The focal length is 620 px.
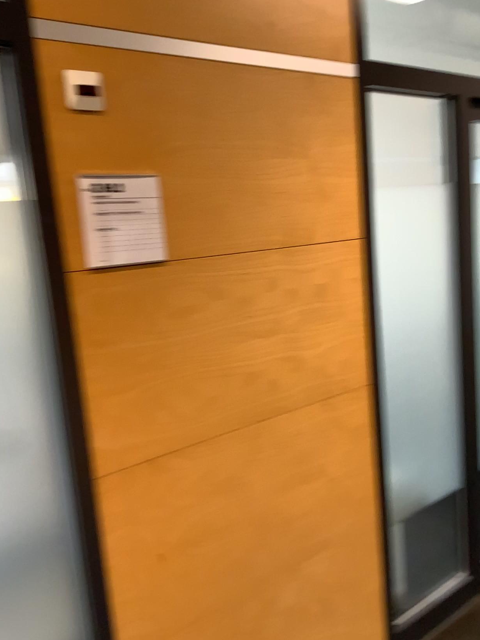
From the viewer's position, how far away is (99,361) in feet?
4.89

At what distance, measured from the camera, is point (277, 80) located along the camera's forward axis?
6.02 ft

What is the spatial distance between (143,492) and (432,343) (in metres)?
1.43

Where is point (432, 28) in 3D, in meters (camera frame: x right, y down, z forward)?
(1.34, -2.03, 4.38)

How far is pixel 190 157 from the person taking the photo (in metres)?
1.64

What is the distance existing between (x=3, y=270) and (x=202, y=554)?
37.7 inches

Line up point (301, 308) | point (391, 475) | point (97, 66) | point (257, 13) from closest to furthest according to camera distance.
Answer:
point (97, 66) → point (257, 13) → point (301, 308) → point (391, 475)

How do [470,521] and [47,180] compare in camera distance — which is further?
[470,521]

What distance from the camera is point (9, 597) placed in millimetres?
1387

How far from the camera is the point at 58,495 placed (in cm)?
145

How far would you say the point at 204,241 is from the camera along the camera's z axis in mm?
1692

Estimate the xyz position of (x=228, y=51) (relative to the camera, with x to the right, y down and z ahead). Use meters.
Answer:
(-0.03, -0.73, 1.70)

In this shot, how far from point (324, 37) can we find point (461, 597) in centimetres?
226

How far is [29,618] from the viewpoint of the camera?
56.2 inches

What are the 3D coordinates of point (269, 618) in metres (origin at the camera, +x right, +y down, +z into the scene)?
(0.09, 0.94, 1.94)

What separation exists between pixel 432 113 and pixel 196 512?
1693mm

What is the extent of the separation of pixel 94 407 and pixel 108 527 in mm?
310

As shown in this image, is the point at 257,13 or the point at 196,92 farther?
the point at 257,13

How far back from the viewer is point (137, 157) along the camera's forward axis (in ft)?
5.03

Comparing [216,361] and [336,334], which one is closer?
[216,361]

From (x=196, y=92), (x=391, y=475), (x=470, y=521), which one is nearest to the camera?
(x=196, y=92)

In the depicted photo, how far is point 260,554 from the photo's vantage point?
1.90 meters

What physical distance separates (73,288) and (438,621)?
80.9 inches
